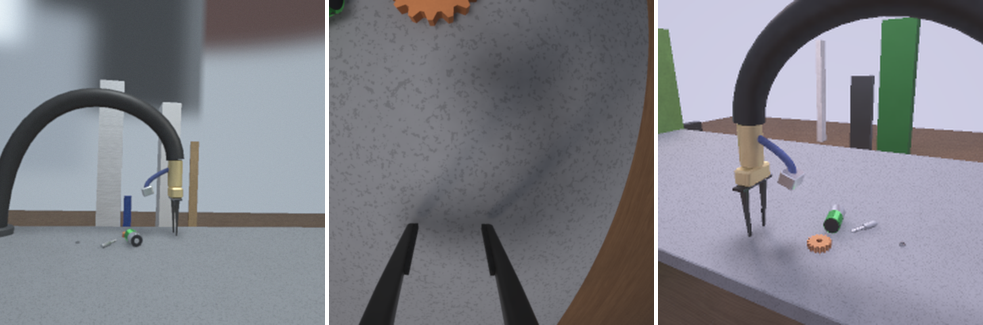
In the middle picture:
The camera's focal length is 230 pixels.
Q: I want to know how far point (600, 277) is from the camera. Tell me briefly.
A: 116.4 cm from the camera.
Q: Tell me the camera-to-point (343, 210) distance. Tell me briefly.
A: Maybe 11.9 cm.
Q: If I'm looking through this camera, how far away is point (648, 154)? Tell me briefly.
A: I'd say 91.3 cm.
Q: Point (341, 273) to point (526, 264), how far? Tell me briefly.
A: About 14.3 cm, straight-line.
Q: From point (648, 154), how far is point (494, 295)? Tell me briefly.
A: I'd say 106.4 cm.
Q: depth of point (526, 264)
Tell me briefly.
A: I'd say 15.5 cm.
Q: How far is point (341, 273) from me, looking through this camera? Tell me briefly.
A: Approximately 13.7 cm.
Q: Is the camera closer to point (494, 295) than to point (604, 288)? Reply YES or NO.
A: YES
